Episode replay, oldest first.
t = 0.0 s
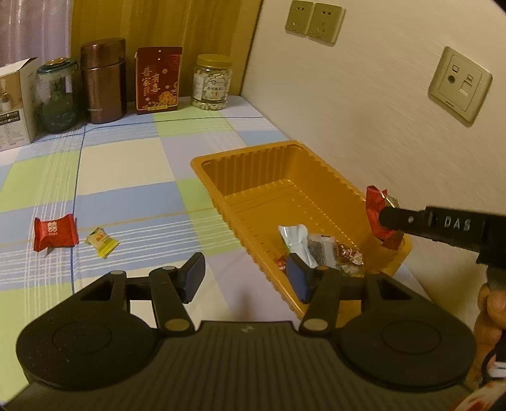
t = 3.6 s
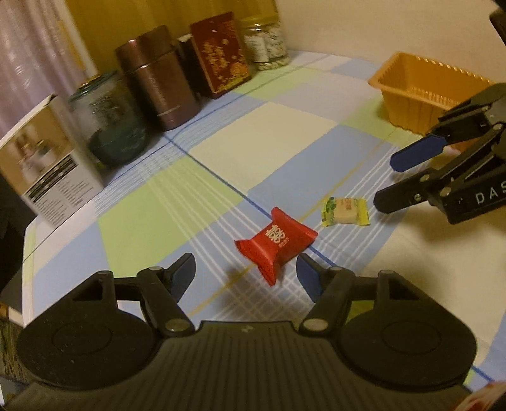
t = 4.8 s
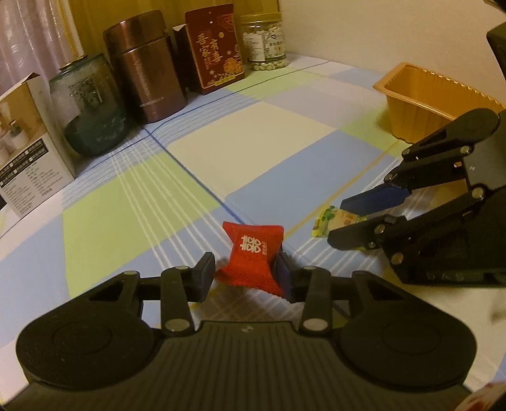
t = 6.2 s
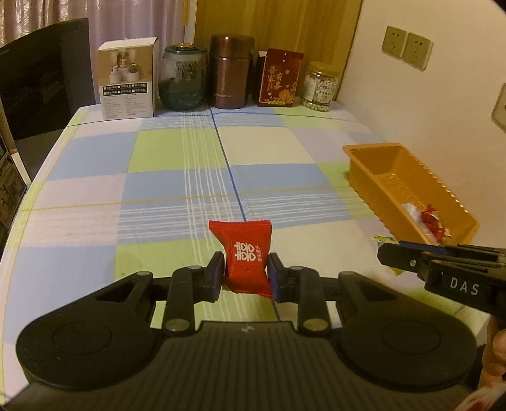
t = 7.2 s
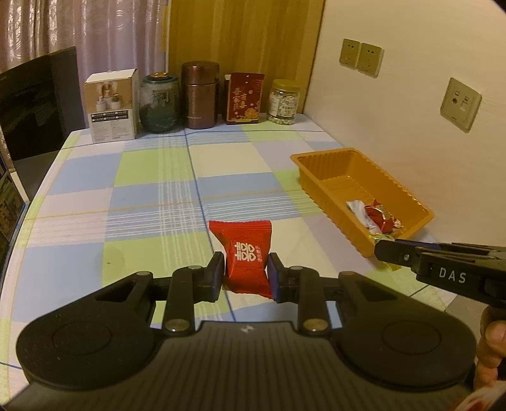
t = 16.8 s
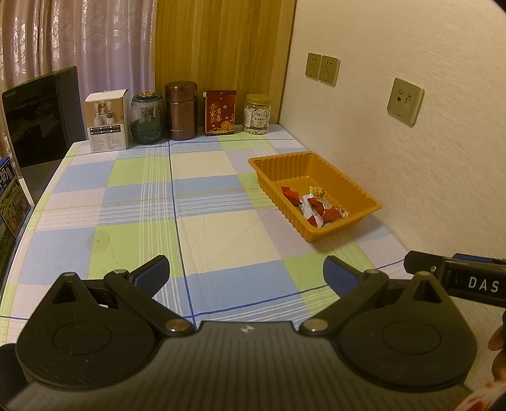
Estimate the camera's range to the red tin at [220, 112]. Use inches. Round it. 30 inches
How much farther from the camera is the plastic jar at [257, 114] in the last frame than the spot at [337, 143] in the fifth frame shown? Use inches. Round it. 4 inches
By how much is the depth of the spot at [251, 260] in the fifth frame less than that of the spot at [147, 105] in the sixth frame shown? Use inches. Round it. 21 inches
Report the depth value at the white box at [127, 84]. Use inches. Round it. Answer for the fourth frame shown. 17 inches
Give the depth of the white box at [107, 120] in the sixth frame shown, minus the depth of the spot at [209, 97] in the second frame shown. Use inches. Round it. 6 inches
